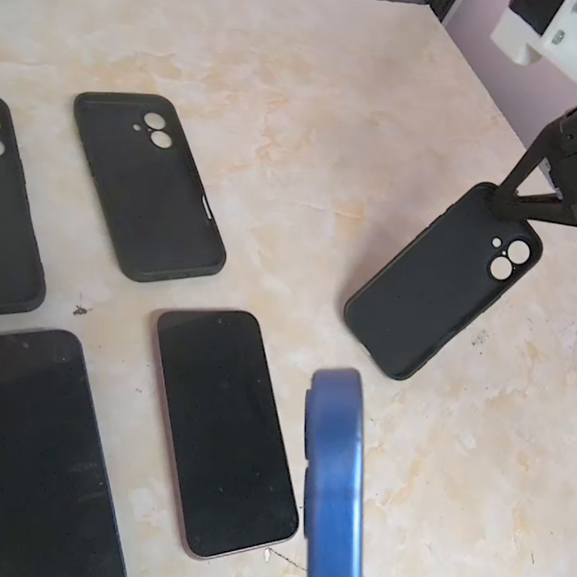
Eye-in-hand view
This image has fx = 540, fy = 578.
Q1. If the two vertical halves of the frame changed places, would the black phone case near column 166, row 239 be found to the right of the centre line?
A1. Yes.

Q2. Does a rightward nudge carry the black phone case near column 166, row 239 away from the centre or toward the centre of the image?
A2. Toward the centre.

